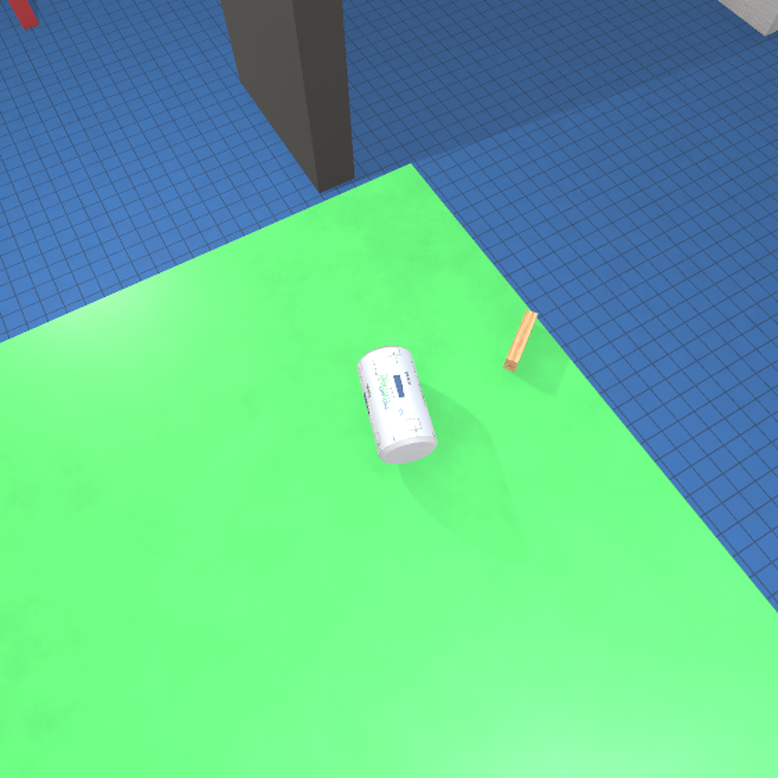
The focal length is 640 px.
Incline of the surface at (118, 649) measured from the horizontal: 0°
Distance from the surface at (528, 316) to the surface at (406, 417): 222 millimeters
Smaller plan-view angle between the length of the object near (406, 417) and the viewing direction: 13°
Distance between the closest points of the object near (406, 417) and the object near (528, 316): 110 millimeters
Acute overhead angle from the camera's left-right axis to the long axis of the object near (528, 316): 66°
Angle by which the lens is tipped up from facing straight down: 27°
